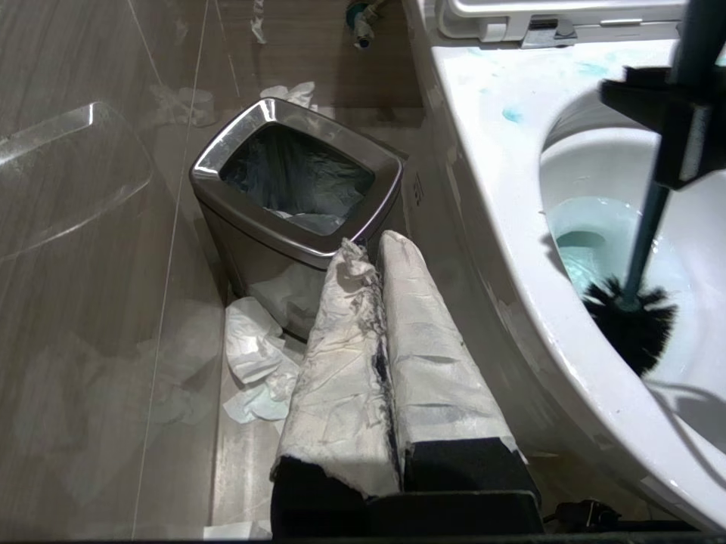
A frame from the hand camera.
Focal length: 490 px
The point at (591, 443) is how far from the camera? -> 38.2 cm
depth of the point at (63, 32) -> 36.4 cm
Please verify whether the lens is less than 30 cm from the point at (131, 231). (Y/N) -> N
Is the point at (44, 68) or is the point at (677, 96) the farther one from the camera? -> The point at (44, 68)
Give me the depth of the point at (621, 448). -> 34.1 cm
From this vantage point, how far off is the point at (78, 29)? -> 38.8 cm
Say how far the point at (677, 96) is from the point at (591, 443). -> 25.0 cm
